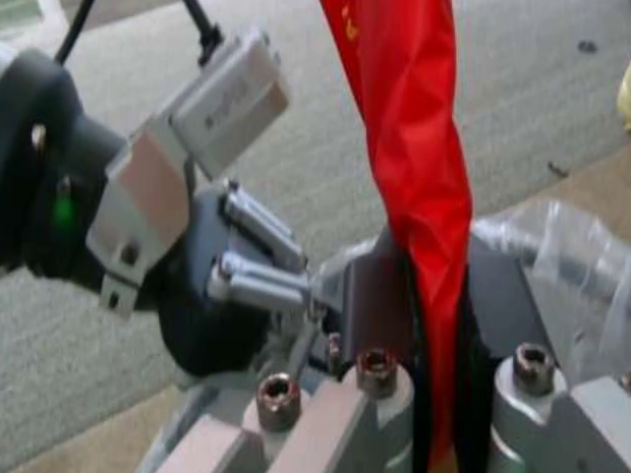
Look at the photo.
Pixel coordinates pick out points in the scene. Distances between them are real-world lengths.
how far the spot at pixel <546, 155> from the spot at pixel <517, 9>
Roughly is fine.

773 mm.

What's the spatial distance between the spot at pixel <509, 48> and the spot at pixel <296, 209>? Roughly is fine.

772 mm.

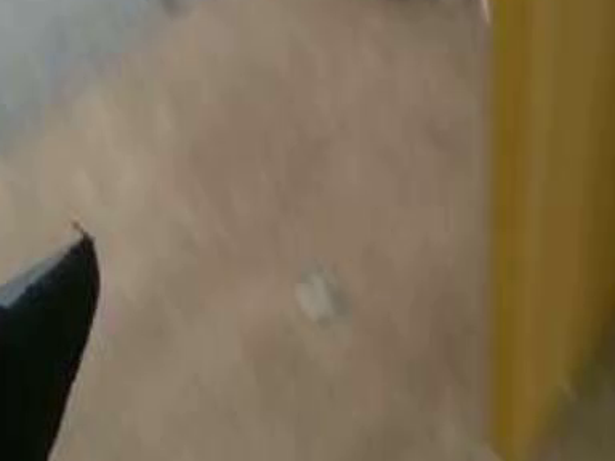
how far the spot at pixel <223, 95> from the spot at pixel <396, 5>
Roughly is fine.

216 mm.

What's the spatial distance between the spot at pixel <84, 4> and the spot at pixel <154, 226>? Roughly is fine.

432 mm.

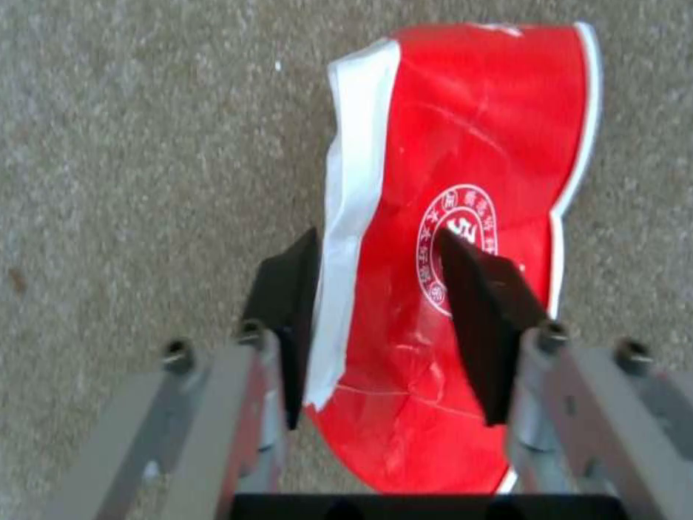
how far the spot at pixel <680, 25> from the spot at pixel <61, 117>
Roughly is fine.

301 mm.

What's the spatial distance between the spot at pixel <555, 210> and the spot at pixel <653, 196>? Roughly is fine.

64 mm.

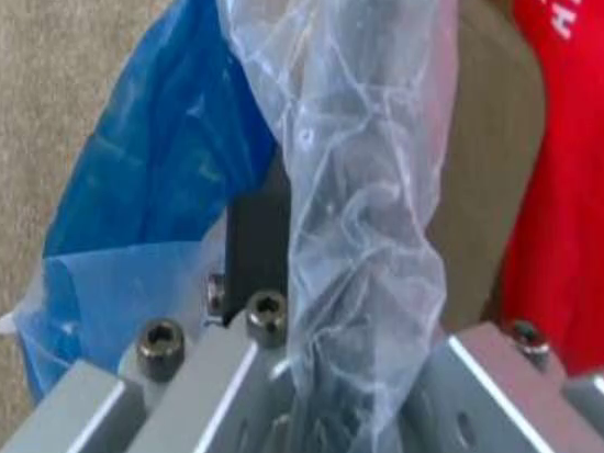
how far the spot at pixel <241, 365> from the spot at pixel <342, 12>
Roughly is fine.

52 mm.

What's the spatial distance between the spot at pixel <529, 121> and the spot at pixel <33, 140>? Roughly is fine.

412 mm.

